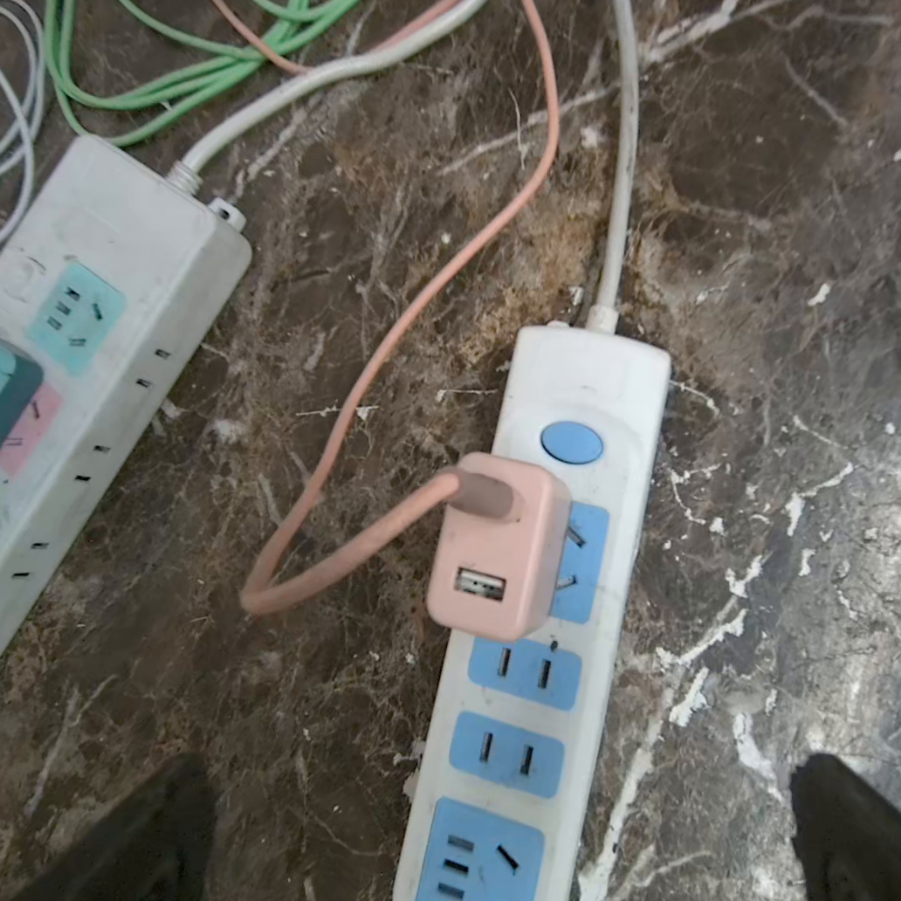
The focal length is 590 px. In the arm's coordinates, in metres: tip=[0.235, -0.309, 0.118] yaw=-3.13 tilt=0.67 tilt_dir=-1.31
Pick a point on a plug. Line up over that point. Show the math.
Plug: at (504, 523)
Where the gripper would land: (552, 686)
Offset right in the image ≈ -0.007 m
Offset up in the image ≈ 0.042 m
Image right, in the arm's axes = (cos(yaw), sin(yaw)) = (cos(-3.13), sin(-3.13)) = (-1.000, -0.012)
Image up, in the arm's axes = (-sin(yaw), cos(yaw)) = (0.012, -1.000)
Move = offset right · image right + offset up · image up = -0.007 · (-1.000, -0.012) + 0.042 · (0.012, -1.000) = (0.008, -0.042) m
Target = tip + move = (0.235, -0.309) + (0.008, -0.042) = (0.243, -0.351) m
Length of the move = √(0.008² + (-0.042)²) = 0.043 m
Lined up before moving (within 0.02 m)? 0.043 ≥ 0.02, so no
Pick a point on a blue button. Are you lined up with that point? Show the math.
Blue button: at (574, 443)
Where the gripper would land: (552, 686)
Offset right in the image ≈ 0.008 m
Offset up in the image ≈ 0.069 m
Image right, in the arm's axes = (cos(yaw), sin(yaw)) = (cos(-3.13), sin(-3.13)) = (-1.000, -0.012)
Image up, in the arm's axes = (-sin(yaw), cos(yaw)) = (0.012, -1.000)
Move = offset right · image right + offset up · image up = 0.008 · (-1.000, -0.012) + 0.069 · (0.012, -1.000) = (-0.007, -0.069) m
Target = tip + move = (0.235, -0.309) + (-0.007, -0.069) = (0.228, -0.378) m
Length of the move = √((-0.007)² + (-0.069)²) = 0.069 m
Lined up (within 0.02 m)? 0.069 ≥ 0.02, so no
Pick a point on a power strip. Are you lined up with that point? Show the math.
Power strip: at (486, 869)
Where the gripper would land: (552, 686)
Offset right in the image ≈ -0.021 m
Offset up in the image ≈ -0.049 m
Image right, in the arm's axes = (cos(yaw), sin(yaw)) = (cos(-3.13), sin(-3.13)) = (-1.000, -0.012)
Image up, in the arm's axes = (-sin(yaw), cos(yaw)) = (0.012, -1.000)
Move = offset right · image right + offset up · image up = -0.021 · (-1.000, -0.012) + (-0.049) · (0.012, -1.000) = (0.020, 0.049) m
Target = tip + move = (0.235, -0.309) + (0.020, 0.049) = (0.255, -0.260) m
Length of the move = √(0.020² + 0.049²) = 0.053 m
Lined up (within 0.02 m)? 0.053 ≥ 0.02, so no
